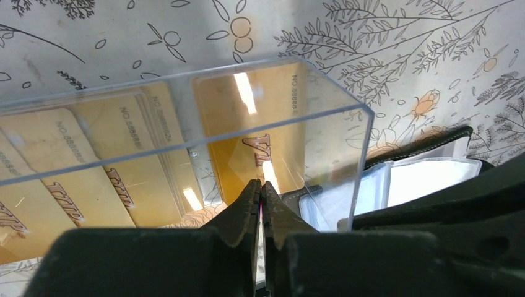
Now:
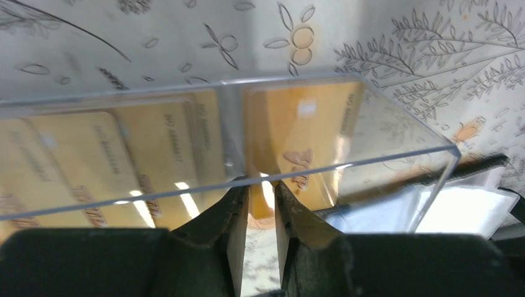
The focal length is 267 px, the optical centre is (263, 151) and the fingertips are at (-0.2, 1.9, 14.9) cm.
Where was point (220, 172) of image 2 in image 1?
[185, 162]
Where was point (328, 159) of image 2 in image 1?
[286, 142]
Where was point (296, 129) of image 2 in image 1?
[249, 114]
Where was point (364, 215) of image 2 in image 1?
[337, 195]
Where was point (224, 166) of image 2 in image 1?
[189, 156]
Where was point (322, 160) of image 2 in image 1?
[280, 143]
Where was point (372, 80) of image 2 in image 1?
[316, 61]
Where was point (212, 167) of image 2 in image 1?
[174, 157]
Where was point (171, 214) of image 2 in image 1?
[143, 204]
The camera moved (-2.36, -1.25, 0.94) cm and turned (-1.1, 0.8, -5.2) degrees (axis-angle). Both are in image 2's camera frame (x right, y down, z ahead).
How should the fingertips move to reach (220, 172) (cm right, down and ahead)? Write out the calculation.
Match in image 1: (185, 162)
Lens distortion: small
Corrected for the turn = (185, 162) rotated by (1.1, -0.8, 5.2) degrees = (181, 150)
Disparity in x = 181 - 220 = -39 px
Pixels from centre = 181 - 263 = -82 px
Depth = (focal length * move right - pixels from centre * move ahead) / disparity = (267 * (-2.36) - (-82) * 0.94) / (-39) = (-630.12 - (-77.08)) / (-39) = -553.04 / (-39) = 14.2 cm
Right of the camera = (x - centre x) * depth / focal length = (220 - 263) * 14.2 / 267 = -2.3 cm
Down from the camera = (y - centre y) * depth / focal length = (172 - 151) * 14.2 / 267 = 1.1 cm
Offset = (right, down, depth) - fingertips = (-2.3, 1.1, 14.2) - (-0.2, 1.9, 14.9) = (-2.1, -0.8, -0.7) cm
Is that point where the fingertips would close? maybe
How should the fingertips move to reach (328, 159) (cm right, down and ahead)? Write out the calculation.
Match in image 1: (286, 142)
Lens distortion: small
Corrected for the turn = (286, 142) rotated by (1.1, -0.8, 5.2) degrees = (283, 139)
Disparity in x = 283 - 328 = -45 px
Pixels from centre = 283 - 263 = 20 px
Depth = (focal length * move right - pixels from centre * move ahead) / disparity = (267 * (-2.36) - 20 * 0.94) / (-45) = (-630.12 - 18.8) / (-45) = -648.92 / (-45) = 14.4 cm
Right of the camera = (x - centre x) * depth / focal length = (328 - 263) * 14.4 / 267 = 3.5 cm
Down from the camera = (y - centre y) * depth / focal length = (159 - 151) * 14.4 / 267 = 0.4 cm
Offset = (right, down, depth) - fingertips = (3.5, 0.4, 14.4) - (-0.2, 1.9, 14.9) = (3.7, -1.5, -0.5) cm
Is that point where the fingertips would close? maybe
